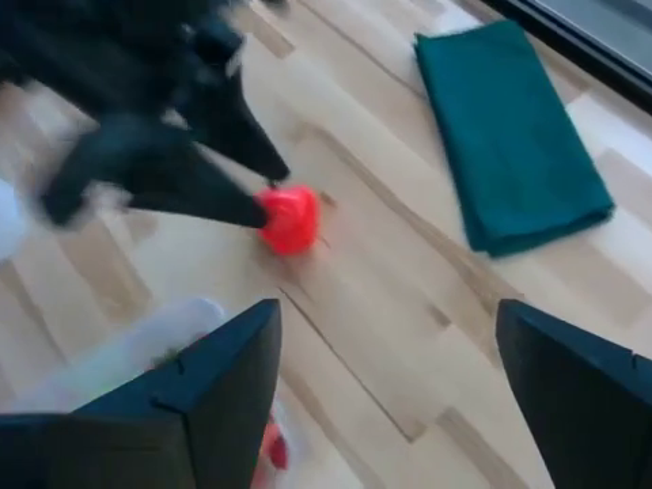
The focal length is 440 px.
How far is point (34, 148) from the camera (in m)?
0.458
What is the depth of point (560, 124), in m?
0.401
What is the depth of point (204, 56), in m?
0.262
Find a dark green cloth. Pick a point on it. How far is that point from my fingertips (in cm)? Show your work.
Where the fingertips would meet: at (403, 320), depth: about 10.9 cm
Dark green cloth: at (534, 197), depth: about 37.5 cm
Forward = object depth - fingertip depth = 37.5 - 10.9 = 26.6 cm
Right of the fingertips: about 13.7 cm
Down from the fingertips: about -5.8 cm
Distance = sqrt(forward^2 + right^2 + down^2) = sqrt(26.6^2 + 13.7^2 + (-5.8)^2) = 30.5 cm
